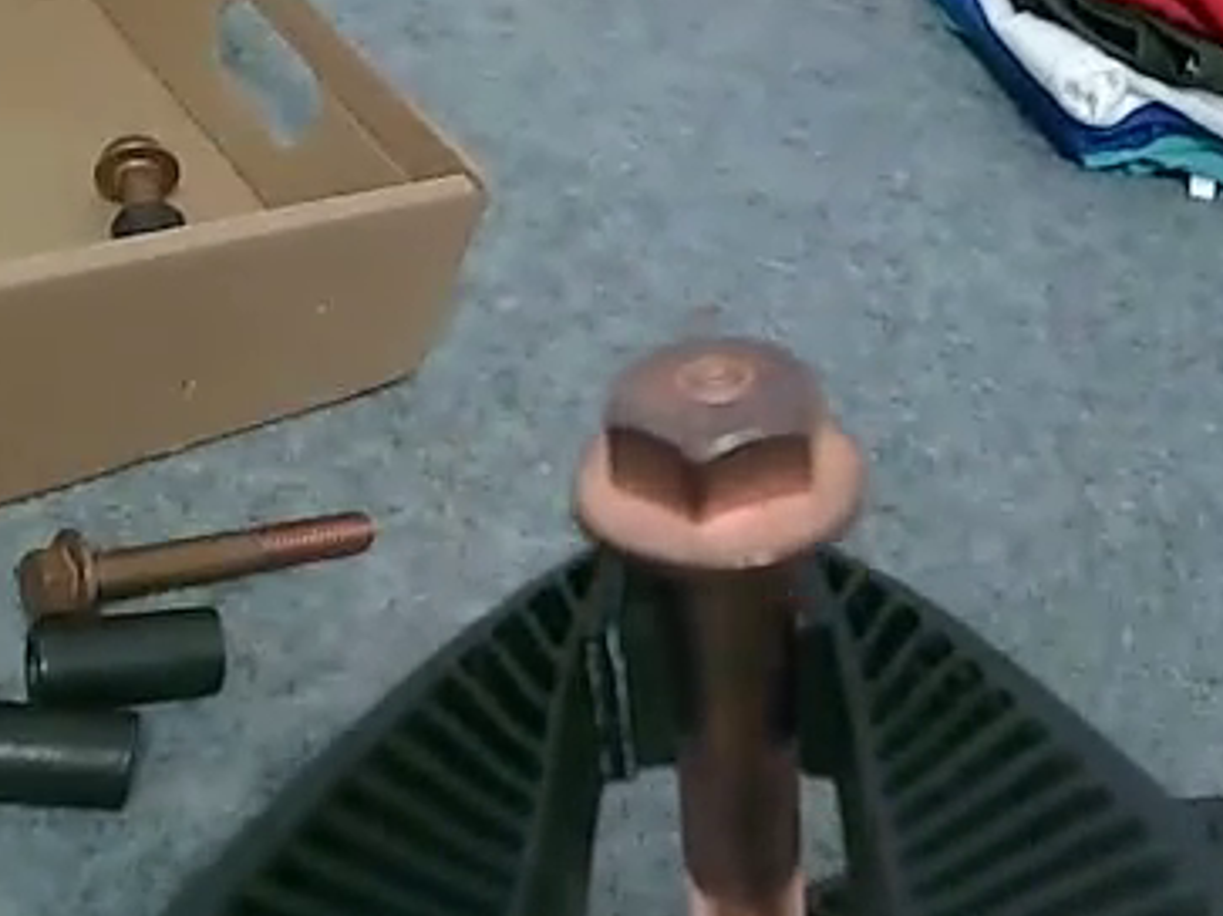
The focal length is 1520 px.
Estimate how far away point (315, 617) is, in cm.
34.0
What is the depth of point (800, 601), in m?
0.116
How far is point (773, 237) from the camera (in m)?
0.536
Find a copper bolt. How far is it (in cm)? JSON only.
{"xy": [62, 577], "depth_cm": 30.3}
